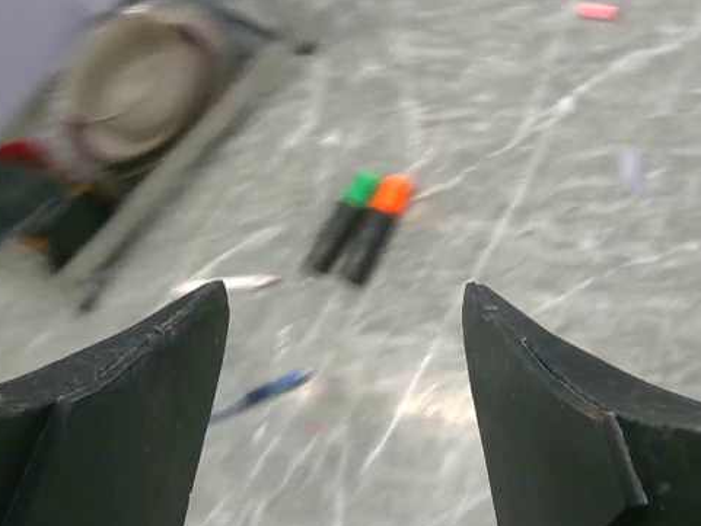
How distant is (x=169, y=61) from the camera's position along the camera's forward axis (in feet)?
2.157

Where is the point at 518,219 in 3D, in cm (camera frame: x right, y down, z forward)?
(13.8, -3.6, 46.9)

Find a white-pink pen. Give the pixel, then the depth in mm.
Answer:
(249,281), 556 mm

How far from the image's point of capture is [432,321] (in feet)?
1.521

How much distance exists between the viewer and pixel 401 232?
0.510 meters

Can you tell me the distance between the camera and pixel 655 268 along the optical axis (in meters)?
0.410

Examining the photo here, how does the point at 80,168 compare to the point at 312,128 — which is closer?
the point at 312,128

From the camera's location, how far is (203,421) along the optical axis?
0.434 feet

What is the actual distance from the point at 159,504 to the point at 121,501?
1.7 centimetres

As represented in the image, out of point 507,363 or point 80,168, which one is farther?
point 80,168

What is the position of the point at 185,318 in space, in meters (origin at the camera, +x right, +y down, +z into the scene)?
(-0.034, 0.011, 0.118)

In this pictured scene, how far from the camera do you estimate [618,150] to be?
457 millimetres

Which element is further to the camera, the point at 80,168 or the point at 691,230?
the point at 80,168

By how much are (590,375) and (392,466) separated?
1.209ft

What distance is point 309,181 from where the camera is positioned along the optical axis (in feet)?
1.899

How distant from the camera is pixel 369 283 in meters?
0.501

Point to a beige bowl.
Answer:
(126, 92)

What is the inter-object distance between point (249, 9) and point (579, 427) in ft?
2.584

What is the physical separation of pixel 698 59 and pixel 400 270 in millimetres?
308
